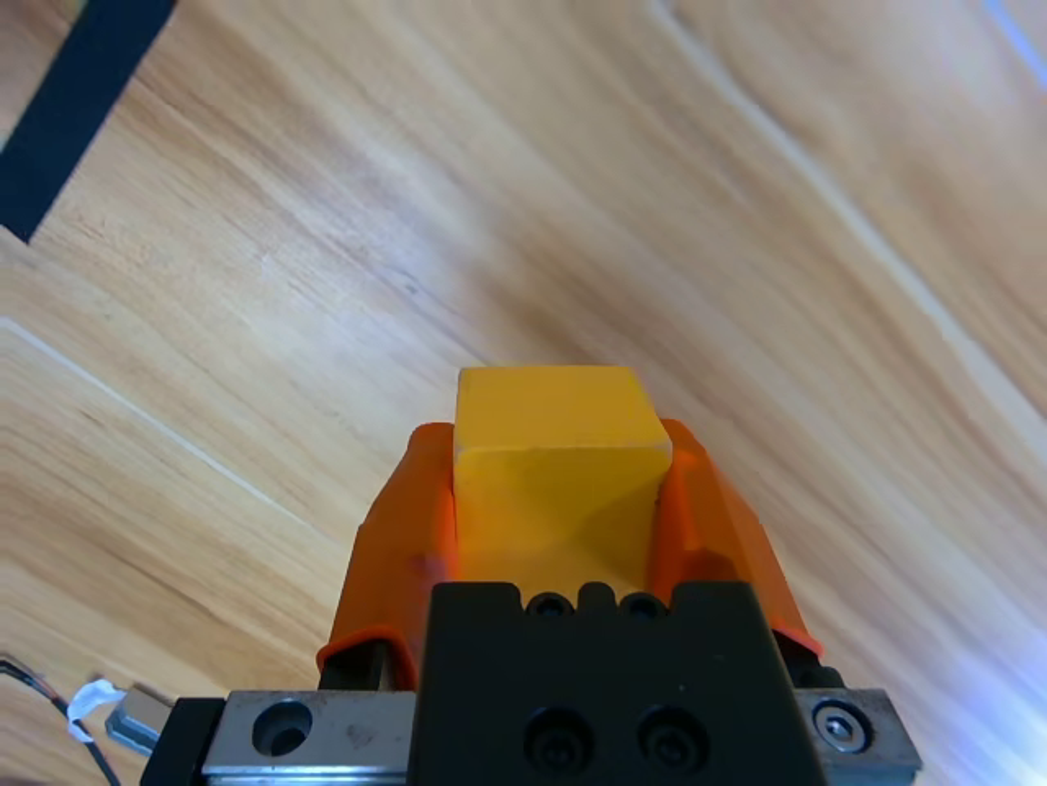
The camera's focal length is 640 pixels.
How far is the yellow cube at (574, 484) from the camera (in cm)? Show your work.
Actual span ≈ 3.9 cm
Edges: (455, 484), (658, 484)
Span in pixels = 658 - 455 = 203 px
Depth = focal length * actual span / span in pixels = 640 * 3.9 / 203 = 12.3 cm
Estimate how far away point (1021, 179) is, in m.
0.212
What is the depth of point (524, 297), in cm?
22.3
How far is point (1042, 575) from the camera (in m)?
0.270
